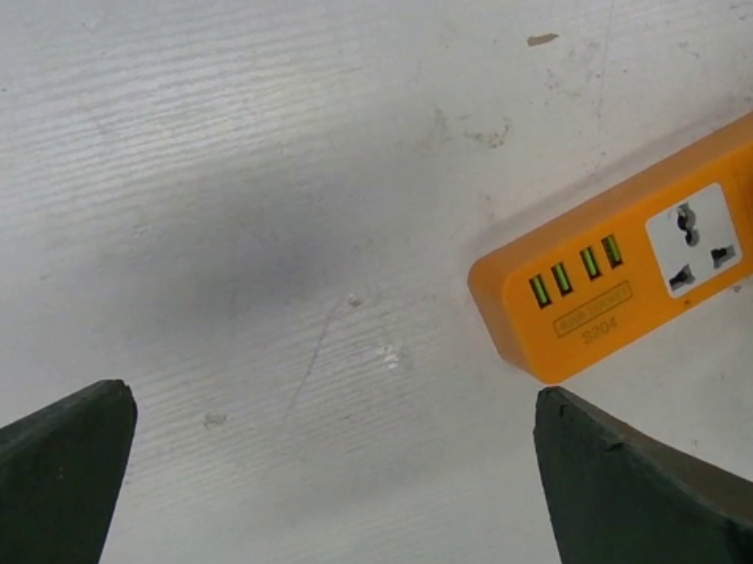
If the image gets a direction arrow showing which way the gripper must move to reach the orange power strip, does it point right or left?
right
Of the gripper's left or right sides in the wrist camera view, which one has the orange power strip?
right
